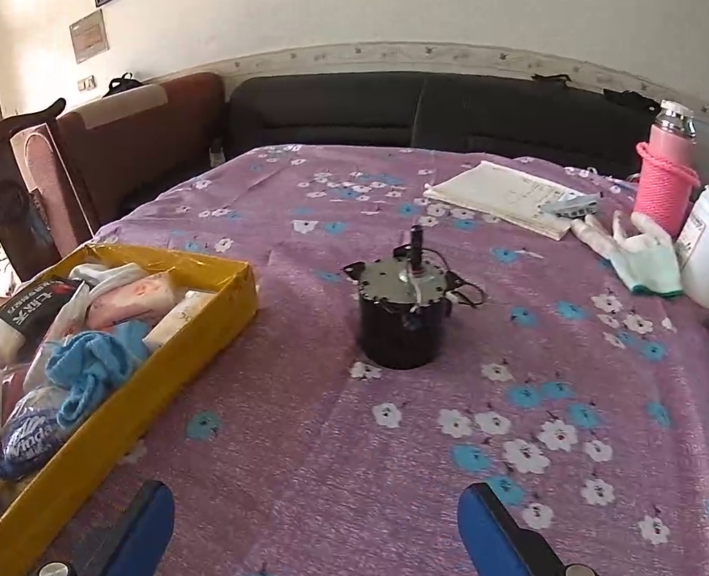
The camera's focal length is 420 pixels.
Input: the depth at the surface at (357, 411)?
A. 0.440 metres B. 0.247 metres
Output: B. 0.247 metres
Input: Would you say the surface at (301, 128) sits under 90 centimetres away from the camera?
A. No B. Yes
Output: A. No
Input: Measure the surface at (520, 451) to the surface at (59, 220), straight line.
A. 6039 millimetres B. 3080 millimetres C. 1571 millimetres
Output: C. 1571 millimetres
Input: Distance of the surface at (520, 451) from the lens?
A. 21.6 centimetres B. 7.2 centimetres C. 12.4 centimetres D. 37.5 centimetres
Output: A. 21.6 centimetres
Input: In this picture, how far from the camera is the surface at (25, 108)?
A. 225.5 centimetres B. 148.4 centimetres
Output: A. 225.5 centimetres
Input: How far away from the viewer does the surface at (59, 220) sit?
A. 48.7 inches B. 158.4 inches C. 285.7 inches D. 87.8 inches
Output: A. 48.7 inches
